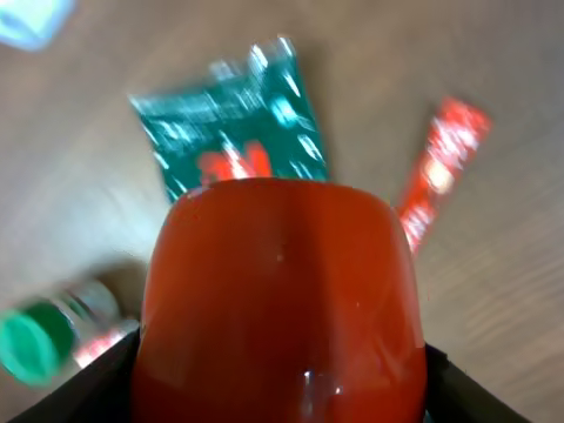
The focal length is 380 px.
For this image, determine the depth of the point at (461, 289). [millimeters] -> 297
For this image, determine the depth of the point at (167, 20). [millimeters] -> 308
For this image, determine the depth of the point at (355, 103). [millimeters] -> 288
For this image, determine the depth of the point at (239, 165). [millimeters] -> 303
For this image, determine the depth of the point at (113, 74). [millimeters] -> 328
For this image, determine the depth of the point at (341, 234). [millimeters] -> 72
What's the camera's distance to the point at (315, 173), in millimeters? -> 296
